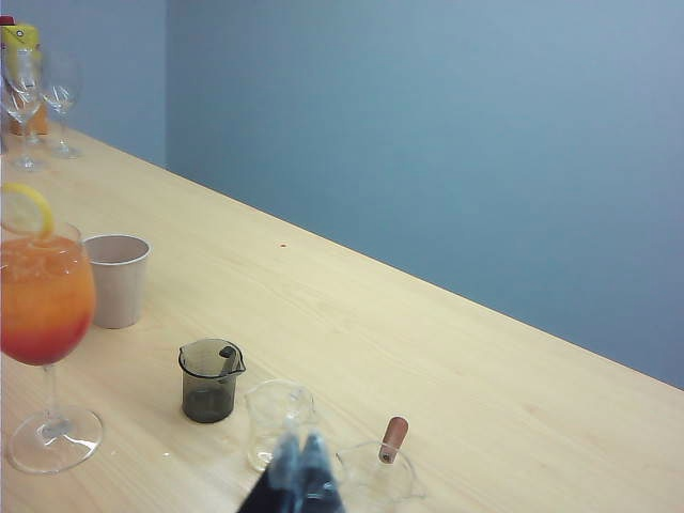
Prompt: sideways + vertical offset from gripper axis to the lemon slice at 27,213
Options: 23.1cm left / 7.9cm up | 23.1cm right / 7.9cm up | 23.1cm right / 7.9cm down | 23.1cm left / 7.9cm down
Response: 23.1cm left / 7.9cm down

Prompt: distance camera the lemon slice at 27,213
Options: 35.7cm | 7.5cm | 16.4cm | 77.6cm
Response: 35.7cm

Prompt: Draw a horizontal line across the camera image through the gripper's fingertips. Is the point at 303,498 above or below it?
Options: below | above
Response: below

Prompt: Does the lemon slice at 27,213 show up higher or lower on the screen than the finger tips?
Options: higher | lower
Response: higher

